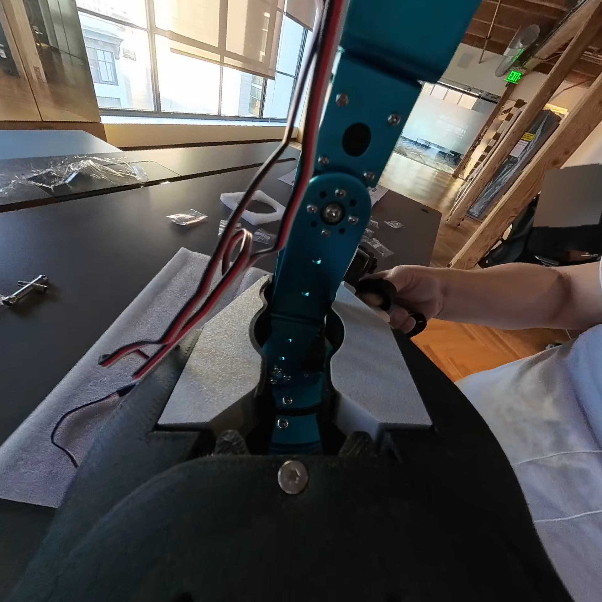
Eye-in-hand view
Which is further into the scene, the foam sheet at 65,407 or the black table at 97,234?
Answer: the black table
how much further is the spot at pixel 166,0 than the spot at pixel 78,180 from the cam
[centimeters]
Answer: 250.9 centimeters
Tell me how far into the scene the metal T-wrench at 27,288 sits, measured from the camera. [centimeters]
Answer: 27.0 centimeters
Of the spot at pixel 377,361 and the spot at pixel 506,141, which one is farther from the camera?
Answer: the spot at pixel 506,141
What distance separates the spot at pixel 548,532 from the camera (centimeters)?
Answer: 19.8 centimeters
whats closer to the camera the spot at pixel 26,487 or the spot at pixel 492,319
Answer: the spot at pixel 26,487
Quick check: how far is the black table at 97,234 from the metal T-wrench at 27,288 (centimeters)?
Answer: 13.3 centimeters
